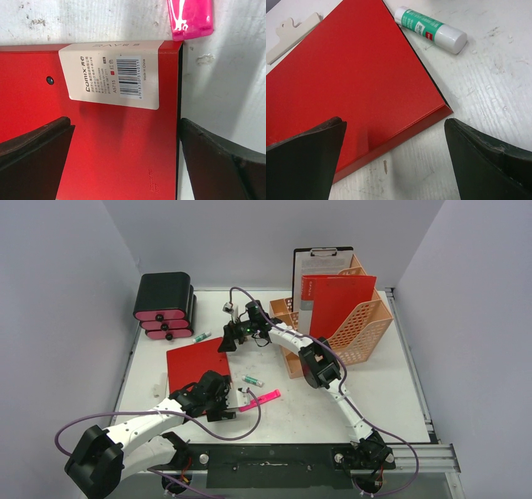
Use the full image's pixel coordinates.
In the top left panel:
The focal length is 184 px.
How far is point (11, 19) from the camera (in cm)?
17.7
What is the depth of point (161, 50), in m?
0.11
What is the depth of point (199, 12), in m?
0.11
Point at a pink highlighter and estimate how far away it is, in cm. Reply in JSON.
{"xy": [189, 14], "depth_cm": 11.0}
